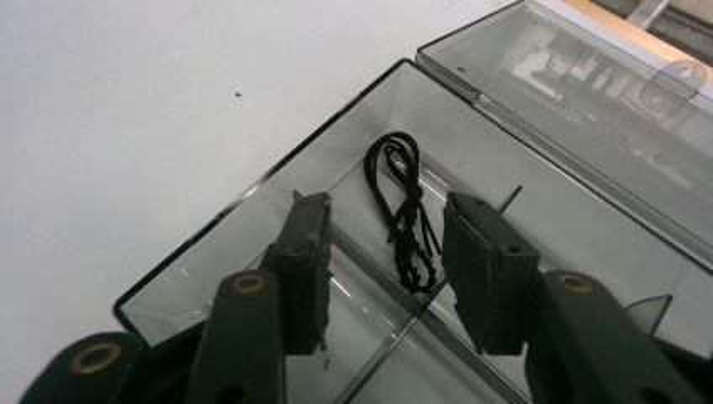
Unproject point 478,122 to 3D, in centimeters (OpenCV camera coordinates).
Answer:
(5.8, -3.8, 17.2)

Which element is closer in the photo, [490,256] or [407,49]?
[490,256]

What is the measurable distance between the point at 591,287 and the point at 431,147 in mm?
113

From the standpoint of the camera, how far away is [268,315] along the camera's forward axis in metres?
0.06

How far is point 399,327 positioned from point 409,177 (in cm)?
6.3

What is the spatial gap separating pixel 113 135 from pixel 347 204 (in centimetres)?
11.4

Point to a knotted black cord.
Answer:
(406,209)

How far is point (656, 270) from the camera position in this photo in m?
0.15

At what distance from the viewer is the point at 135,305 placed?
101mm

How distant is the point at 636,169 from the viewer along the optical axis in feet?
0.57

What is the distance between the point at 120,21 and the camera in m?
0.20

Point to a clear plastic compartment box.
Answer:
[253, 219]

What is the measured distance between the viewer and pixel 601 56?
0.668 ft

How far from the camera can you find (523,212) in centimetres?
16.0

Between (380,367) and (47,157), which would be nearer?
(380,367)

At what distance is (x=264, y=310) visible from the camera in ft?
0.20

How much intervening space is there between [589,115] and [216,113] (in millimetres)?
187

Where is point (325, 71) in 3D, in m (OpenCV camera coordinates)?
(-0.016, -0.068, 0.190)

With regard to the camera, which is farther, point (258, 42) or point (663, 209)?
point (258, 42)
